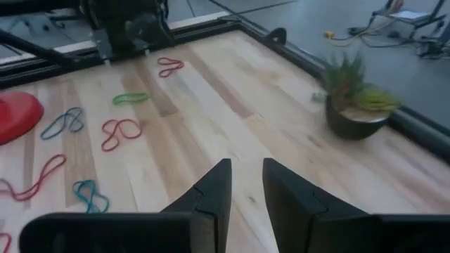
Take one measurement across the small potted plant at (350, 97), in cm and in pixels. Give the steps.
Real size ≈ 12.9 cm
Endpoints: (325, 68), (377, 129)
Size in the image = √((377 − 325)² + (129 − 68)²) = 80 px
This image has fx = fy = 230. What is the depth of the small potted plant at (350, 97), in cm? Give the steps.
Distance = focal length × real size / size in the image = 230 × 12.9 / 80 = 37.1 cm
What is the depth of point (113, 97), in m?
0.500
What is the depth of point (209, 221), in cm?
5.0
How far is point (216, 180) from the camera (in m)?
0.080
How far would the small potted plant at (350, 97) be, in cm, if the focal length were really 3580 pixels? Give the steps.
Distance = focal length × real size / size in the image = 3580 × 12.9 / 80 = 577.3 cm
